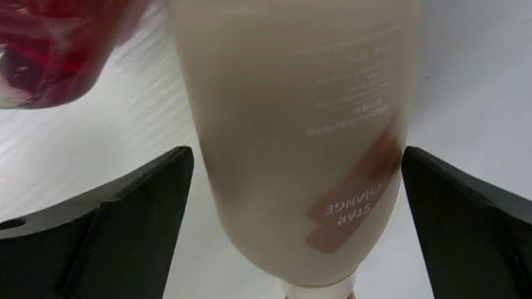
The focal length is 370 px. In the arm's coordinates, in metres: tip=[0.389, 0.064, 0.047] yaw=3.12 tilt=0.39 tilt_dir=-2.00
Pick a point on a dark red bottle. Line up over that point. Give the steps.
Dark red bottle: at (53, 40)
Where the gripper would land: (294, 154)
Error right in the picture ≈ -0.070 m
Error up in the picture ≈ 0.055 m
Picture right, in the arm's axes = (cos(yaw), sin(yaw)) = (cos(3.12), sin(3.12)) = (-1.000, 0.022)
Picture up, in the arm's axes = (-sin(yaw), cos(yaw)) = (-0.022, -1.000)
Move = error right × picture right + error up × picture up = -0.070 × (-1.000, 0.022) + 0.055 × (-0.022, -1.000) = (0.069, -0.057) m
New position = tip + move = (0.389, 0.064) + (0.069, -0.057) = (0.458, 0.007) m
Length of the move = √(0.069² + (-0.057)²) = 0.089 m
Already lined up (within 0.02 m)? 0.089 ≥ 0.02, so no
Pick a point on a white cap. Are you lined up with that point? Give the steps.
White cap: at (321, 298)
Where the gripper would land: (294, 154)
Error right in the picture ≈ 0.009 m
Error up in the picture ≈ -0.070 m
Picture right, in the arm's axes = (cos(yaw), sin(yaw)) = (cos(3.12), sin(3.12)) = (-1.000, 0.022)
Picture up, in the arm's axes = (-sin(yaw), cos(yaw)) = (-0.022, -1.000)
Move = error right × picture right + error up × picture up = 0.009 × (-1.000, 0.022) + (-0.070) × (-0.022, -1.000) = (-0.007, 0.070) m
New position = tip + move = (0.389, 0.064) + (-0.007, 0.070) = (0.382, 0.134) m
Length of the move = √((-0.007)² + 0.070²) = 0.070 m
Lined up (within 0.02 m)? 0.070 ≥ 0.02, so no
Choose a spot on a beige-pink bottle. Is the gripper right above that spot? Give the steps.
Beige-pink bottle: at (296, 35)
Where the gripper would land: (294, 154)
Error right in the picture ≈ -0.001 m
Error up in the picture ≈ 0.056 m
Picture right, in the arm's axes = (cos(yaw), sin(yaw)) = (cos(3.12), sin(3.12)) = (-1.000, 0.022)
Picture up, in the arm's axes = (-sin(yaw), cos(yaw)) = (-0.022, -1.000)
Move = error right × picture right + error up × picture up = -0.001 × (-1.000, 0.022) + 0.056 × (-0.022, -1.000) = (0.000, -0.056) m
New position = tip + move = (0.389, 0.064) + (0.000, -0.056) = (0.389, 0.008) m
Length of the move = √(0.000² + (-0.056)²) = 0.056 m
Lined up (within 0.02 m)? 0.056 ≥ 0.02, so no
